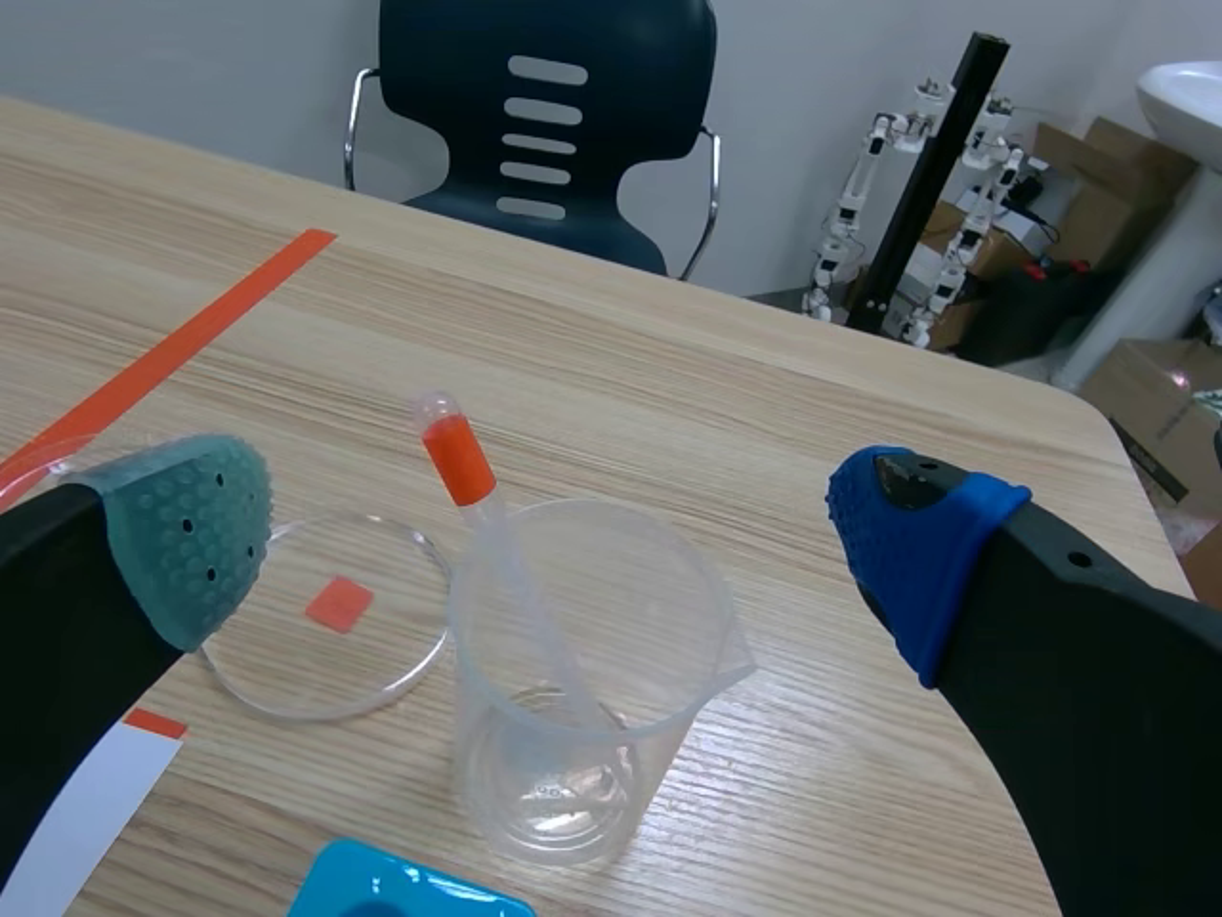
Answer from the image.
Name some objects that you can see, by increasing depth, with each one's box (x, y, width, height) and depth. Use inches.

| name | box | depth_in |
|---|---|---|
| blue plastic object | [827, 445, 204, 243] | 3.9 |
| plastic dropper pipette | [412, 392, 199, 338] | 7.3 |
| clear petri dish | [200, 512, 251, 210] | 11.3 |
| dark blue chair | [344, 0, 376, 279] | 42.2 |
| cardboard box | [1081, 340, 141, 269] | 61.7 |
| cardboard box | [1033, 118, 164, 153] | 66.5 |
| cardboard box | [920, 201, 113, 80] | 70.6 |

